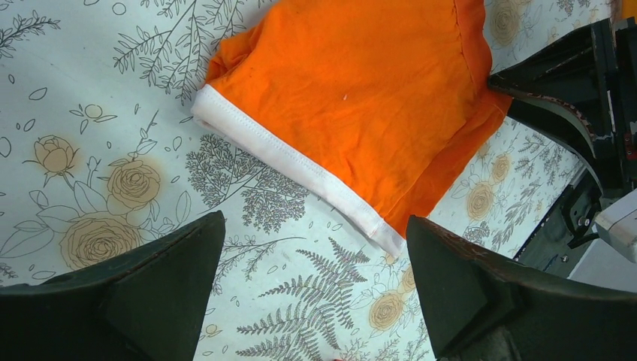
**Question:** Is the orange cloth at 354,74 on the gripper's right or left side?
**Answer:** Right

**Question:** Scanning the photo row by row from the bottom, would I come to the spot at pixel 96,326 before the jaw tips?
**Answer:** Yep

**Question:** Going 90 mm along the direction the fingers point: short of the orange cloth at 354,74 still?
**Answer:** Yep

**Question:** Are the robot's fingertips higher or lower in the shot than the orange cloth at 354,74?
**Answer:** Lower

